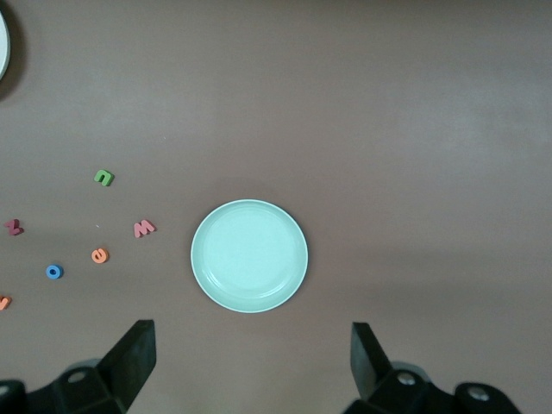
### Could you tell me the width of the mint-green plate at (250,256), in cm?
roughly 19.8 centimeters

